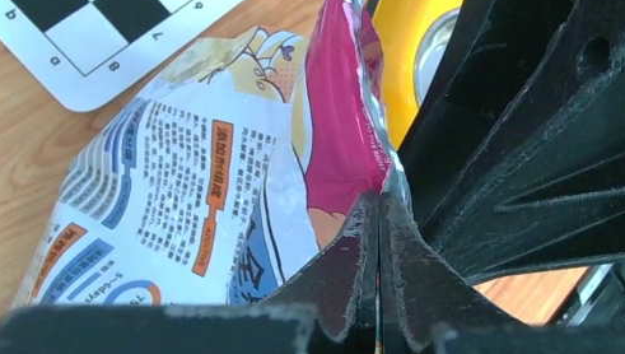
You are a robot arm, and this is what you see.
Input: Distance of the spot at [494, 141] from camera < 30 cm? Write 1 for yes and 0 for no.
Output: 1
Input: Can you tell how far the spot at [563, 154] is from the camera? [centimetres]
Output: The camera is 12.8 cm from the spot at [563, 154].
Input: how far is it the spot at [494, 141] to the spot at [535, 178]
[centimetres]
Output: 1.5 cm
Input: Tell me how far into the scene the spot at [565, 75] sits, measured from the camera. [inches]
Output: I'd say 4.4 in.
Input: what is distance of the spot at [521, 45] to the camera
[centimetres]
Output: It's 14.8 cm away.
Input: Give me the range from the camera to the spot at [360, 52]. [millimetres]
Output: That's 152 mm.
